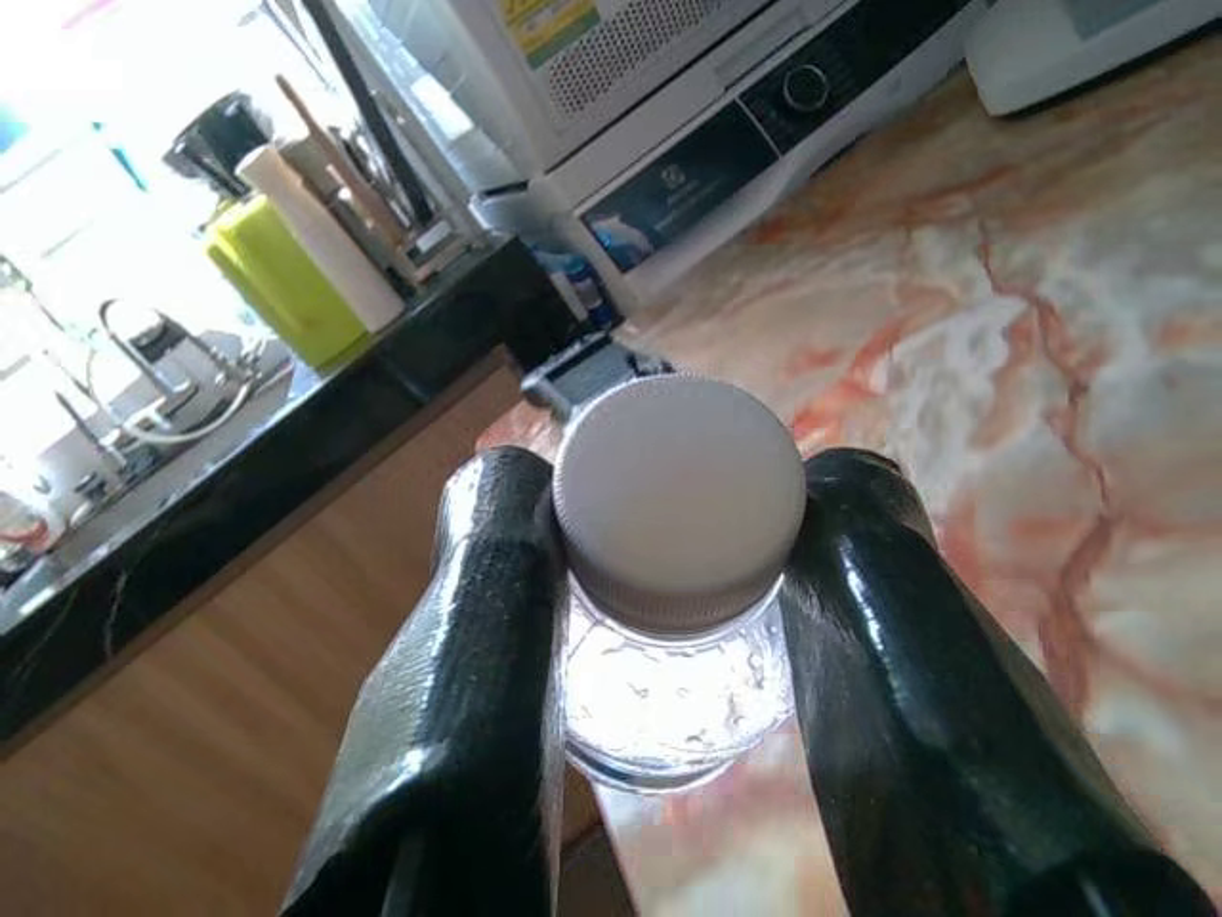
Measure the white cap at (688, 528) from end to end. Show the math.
Actual size ≈ 2.9 cm
Edge pixels: (650, 376), (714, 626)
Size in pixels = sqrt((714 - 650)^2 + (626 - 376)^2) = 258 px
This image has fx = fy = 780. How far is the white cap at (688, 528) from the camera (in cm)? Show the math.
Distance = focal length * actual size / size in pixels = 780 * 2.9 / 258 = 8.8 cm
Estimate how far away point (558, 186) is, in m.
0.839
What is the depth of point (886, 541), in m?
0.077
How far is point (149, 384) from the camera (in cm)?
130.8
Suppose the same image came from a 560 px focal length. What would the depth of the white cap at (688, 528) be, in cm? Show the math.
Distance = focal length * actual size / size in pixels = 560 * 2.9 / 258 = 6.3 cm
